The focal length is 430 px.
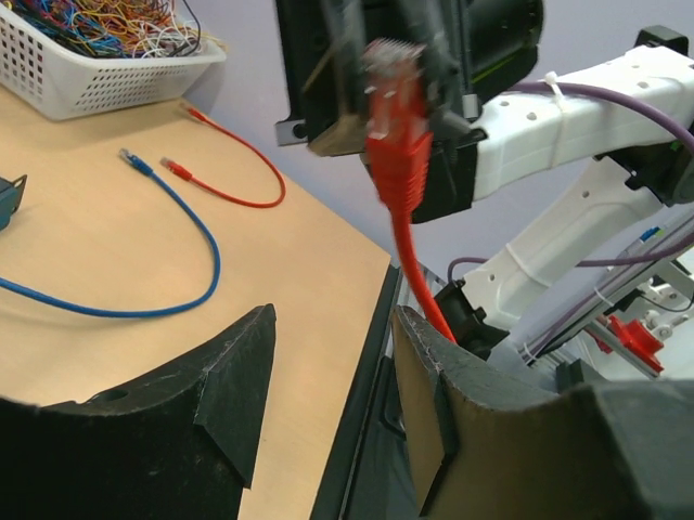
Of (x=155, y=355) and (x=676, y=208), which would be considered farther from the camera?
(x=676, y=208)

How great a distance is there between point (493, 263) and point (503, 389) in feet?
1.33

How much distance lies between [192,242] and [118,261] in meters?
0.10

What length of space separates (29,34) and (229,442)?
499 millimetres

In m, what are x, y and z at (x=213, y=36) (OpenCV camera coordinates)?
(-0.231, -0.388, 0.709)

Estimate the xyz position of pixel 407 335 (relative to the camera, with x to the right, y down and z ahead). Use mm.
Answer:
(15, 18, 112)

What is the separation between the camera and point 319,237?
0.68m

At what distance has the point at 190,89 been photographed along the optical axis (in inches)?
29.64

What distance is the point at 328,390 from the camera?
0.46 meters

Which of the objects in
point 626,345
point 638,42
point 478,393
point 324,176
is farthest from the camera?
point 626,345

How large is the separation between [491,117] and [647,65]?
5.07 inches

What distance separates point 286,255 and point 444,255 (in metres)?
0.34

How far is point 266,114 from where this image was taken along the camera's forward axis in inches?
29.40

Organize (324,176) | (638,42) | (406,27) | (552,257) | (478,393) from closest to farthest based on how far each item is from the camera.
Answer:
(478,393) < (406,27) < (638,42) < (552,257) < (324,176)

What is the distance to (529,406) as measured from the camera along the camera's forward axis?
0.04 m

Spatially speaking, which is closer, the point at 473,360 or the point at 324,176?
the point at 473,360

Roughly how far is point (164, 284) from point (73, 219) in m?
0.11

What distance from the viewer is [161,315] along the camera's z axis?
1.297 ft

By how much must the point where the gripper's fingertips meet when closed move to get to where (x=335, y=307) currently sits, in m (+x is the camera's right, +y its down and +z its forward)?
(-0.014, 0.039, 0.423)

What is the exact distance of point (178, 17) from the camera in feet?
2.27

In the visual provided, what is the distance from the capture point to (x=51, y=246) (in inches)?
14.83

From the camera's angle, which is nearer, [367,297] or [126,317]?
[126,317]

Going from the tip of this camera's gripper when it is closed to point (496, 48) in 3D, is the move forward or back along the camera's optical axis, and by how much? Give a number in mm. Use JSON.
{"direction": "forward", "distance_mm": 82}

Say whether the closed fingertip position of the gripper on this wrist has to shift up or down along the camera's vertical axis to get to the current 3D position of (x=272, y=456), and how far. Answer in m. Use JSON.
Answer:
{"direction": "down", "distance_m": 0.147}

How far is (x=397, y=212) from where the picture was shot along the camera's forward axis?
116mm

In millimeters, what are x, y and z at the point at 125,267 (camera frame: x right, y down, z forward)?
(-219, 1, 410)

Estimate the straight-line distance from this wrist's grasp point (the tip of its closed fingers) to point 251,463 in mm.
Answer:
55
